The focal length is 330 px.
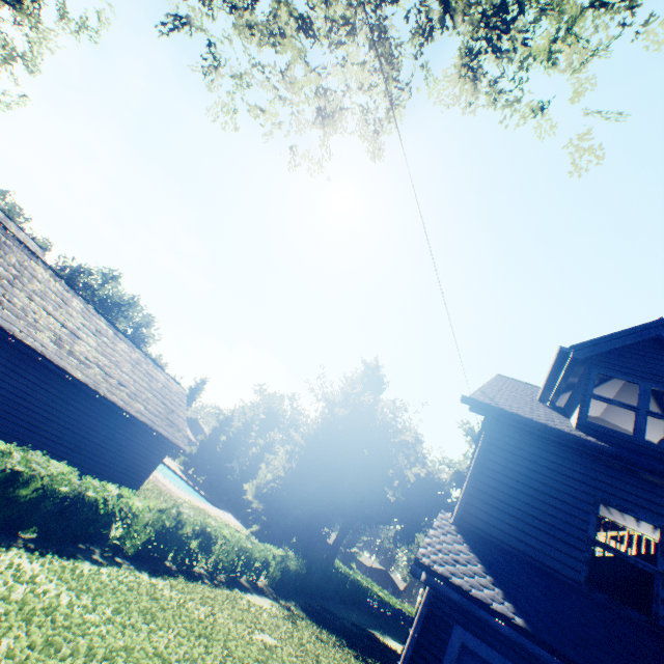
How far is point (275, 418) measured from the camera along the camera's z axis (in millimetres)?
75812

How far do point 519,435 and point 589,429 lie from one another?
1.46m

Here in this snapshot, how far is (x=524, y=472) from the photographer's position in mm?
6621

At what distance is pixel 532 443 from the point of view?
692cm

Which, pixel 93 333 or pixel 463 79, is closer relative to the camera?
pixel 463 79

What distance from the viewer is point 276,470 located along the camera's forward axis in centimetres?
3606

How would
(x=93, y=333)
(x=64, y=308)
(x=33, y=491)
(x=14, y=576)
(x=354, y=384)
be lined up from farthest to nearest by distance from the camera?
(x=354, y=384) > (x=93, y=333) > (x=64, y=308) > (x=33, y=491) > (x=14, y=576)

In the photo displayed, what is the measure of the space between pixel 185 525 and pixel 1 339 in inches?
341

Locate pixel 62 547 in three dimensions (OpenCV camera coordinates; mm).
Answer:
(-7058, 5643, 8703)

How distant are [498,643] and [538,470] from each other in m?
2.95

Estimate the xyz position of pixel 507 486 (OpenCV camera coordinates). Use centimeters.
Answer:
(347, 304, 654)

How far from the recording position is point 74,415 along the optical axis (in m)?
11.4

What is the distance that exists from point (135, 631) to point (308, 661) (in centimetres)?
612

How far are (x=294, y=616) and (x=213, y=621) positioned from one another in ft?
27.3

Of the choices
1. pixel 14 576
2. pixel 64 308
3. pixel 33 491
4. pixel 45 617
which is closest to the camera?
pixel 45 617

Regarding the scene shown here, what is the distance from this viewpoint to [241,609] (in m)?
12.1

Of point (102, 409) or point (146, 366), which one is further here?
point (146, 366)

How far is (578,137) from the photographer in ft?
24.6

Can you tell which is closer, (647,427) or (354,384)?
(647,427)

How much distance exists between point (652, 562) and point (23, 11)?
26.2m

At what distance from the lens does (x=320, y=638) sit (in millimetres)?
14320

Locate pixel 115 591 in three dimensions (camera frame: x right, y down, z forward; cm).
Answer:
(-513, 616, 788)

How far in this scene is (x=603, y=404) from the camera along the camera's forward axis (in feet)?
31.9
